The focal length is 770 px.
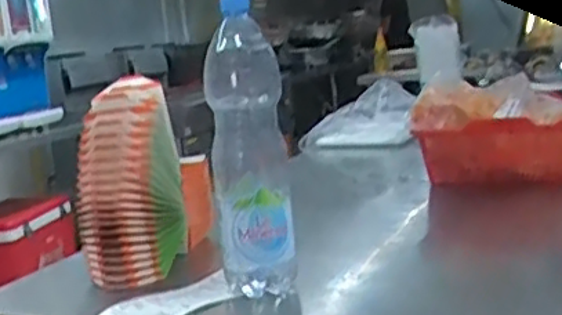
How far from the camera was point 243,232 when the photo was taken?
2.946 ft

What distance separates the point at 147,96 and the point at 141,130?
0.208 feet

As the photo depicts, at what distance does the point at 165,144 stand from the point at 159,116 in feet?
0.128

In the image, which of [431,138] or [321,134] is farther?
[321,134]

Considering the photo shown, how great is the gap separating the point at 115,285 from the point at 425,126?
749mm

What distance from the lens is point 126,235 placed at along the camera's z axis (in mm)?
1000

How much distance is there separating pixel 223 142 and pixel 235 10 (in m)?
0.160

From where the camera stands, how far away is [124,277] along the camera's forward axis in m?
0.998

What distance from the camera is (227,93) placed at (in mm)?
915

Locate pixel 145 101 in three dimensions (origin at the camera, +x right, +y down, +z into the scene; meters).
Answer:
(-0.185, -0.076, 1.050)

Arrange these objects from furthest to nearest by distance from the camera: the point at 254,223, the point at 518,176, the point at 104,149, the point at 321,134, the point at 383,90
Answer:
1. the point at 383,90
2. the point at 321,134
3. the point at 518,176
4. the point at 104,149
5. the point at 254,223

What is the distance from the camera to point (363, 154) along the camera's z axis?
206.9 cm

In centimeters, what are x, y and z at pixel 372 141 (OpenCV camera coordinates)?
(24.6, -4.3, 210.4)

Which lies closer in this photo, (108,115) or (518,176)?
(108,115)

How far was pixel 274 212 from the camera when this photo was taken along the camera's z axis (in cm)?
89.1

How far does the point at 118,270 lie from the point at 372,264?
0.335m

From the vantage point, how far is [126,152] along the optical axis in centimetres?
99.9

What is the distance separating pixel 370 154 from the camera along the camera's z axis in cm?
205.9

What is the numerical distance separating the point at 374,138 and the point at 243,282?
1.267 metres

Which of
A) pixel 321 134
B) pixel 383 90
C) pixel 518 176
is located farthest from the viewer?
pixel 383 90

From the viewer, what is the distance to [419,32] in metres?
2.035

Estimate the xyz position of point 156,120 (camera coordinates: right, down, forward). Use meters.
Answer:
(-0.169, -0.050, 1.048)

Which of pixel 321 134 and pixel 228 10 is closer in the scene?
pixel 228 10
